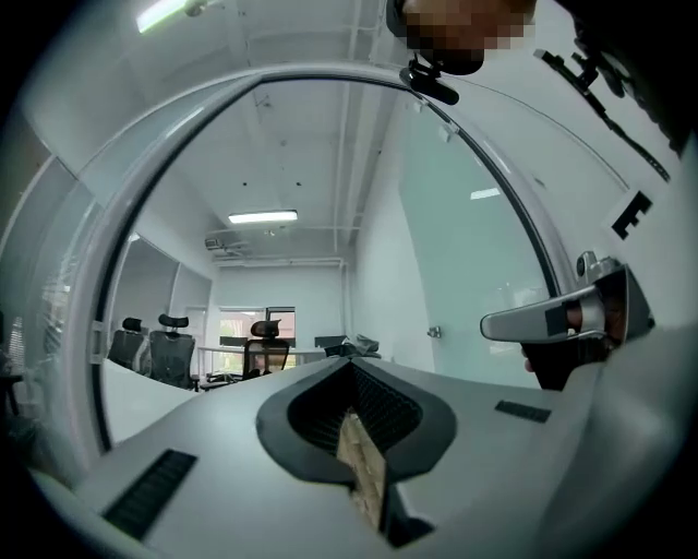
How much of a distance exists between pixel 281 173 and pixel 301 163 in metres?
0.415

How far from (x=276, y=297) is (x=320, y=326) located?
1376 millimetres

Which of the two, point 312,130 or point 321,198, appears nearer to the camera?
point 312,130

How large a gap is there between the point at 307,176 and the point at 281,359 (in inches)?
114.54

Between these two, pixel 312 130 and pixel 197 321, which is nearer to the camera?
pixel 312 130

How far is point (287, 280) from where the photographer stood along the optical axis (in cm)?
422.7

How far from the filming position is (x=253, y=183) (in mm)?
2618

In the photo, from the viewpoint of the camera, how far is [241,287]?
13.127ft

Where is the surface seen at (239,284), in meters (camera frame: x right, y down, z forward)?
(-3.014, 0.146, 4.013)

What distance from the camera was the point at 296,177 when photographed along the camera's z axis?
8.688 ft

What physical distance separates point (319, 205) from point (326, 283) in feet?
6.402

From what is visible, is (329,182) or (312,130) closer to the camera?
(312,130)

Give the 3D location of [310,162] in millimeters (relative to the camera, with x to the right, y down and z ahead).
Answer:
(-664, -1973, 2397)

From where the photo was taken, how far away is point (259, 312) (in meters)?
3.915

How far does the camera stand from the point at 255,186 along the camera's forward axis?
2.671 meters

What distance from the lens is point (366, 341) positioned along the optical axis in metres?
1.997

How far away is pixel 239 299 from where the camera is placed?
3902mm
